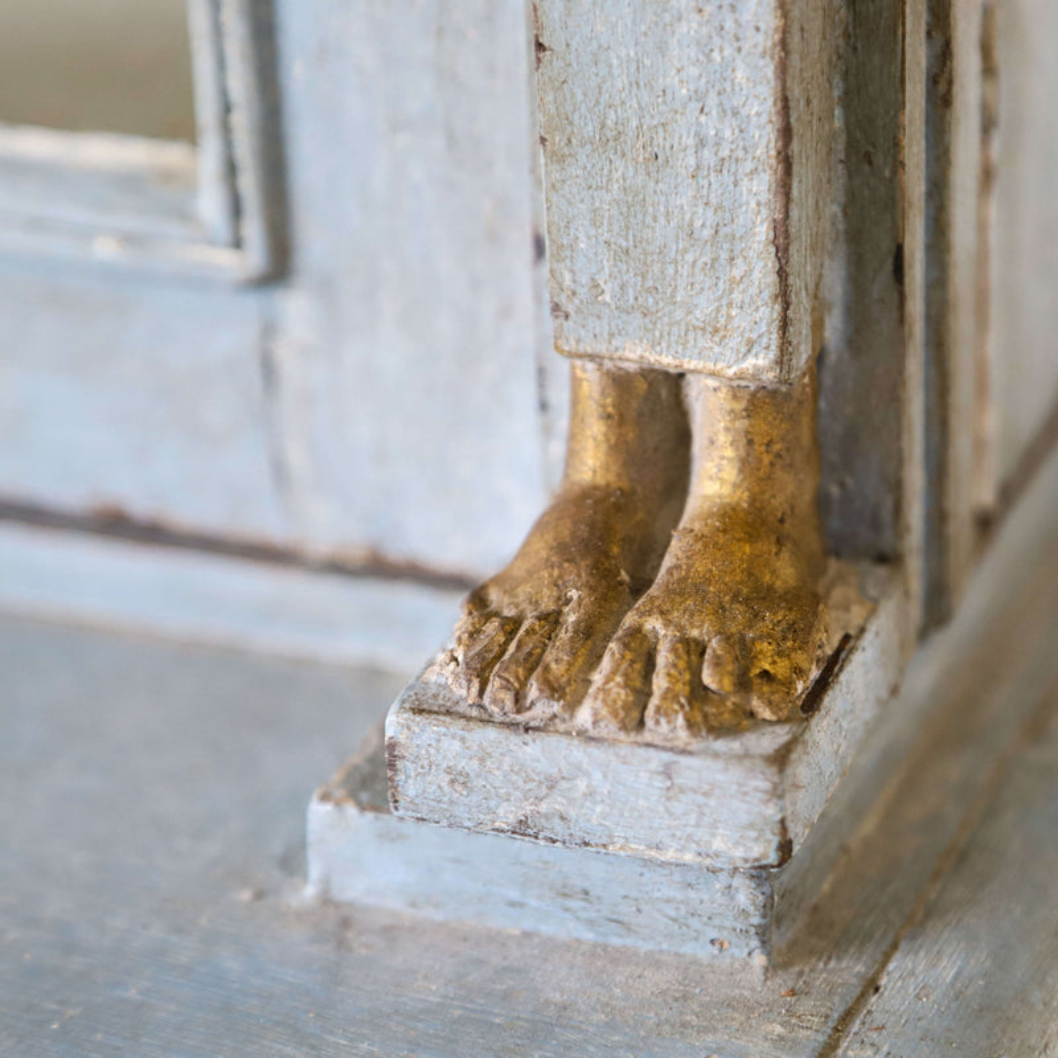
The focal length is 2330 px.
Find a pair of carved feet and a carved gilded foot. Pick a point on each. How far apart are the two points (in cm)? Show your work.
Pair of carved feet: at (643, 620), depth: about 33.2 cm
Carved gilded foot: at (728, 579), depth: about 33.7 cm
Gap in the image plane: about 1.4 cm
Depth gap = 33.7 - 33.2 = 0.5 cm
Distance = sqrt(gap in the image plane^2 + depth gap^2) = sqrt(1.4^2 + 0.5^2) = 1.5 cm
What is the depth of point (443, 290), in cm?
40.5
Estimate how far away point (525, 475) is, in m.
0.41
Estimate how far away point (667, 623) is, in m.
0.33
